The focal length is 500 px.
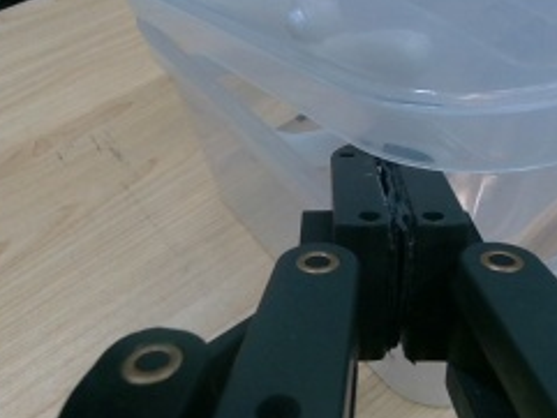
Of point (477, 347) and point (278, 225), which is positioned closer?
point (477, 347)

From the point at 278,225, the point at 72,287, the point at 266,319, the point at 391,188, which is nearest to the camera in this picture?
the point at 266,319

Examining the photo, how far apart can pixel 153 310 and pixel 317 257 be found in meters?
0.17

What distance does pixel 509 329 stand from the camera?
6.1 cm

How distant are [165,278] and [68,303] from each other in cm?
4.4

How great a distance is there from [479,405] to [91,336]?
195 millimetres

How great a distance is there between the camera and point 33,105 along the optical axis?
1.134ft

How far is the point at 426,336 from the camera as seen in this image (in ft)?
0.29

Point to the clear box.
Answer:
(500, 47)

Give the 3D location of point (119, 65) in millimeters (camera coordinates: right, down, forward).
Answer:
(-108, -99, 361)

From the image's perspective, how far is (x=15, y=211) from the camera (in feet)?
0.94

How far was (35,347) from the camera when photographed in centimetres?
23.3

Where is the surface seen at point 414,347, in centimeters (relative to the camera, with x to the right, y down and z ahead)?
(2.5, 2.5, 9.0)

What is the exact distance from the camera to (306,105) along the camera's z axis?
0.439 ft

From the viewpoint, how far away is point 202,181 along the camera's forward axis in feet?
0.92

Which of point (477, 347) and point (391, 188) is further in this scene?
point (391, 188)

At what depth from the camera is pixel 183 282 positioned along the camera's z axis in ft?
0.79

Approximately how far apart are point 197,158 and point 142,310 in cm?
9.4
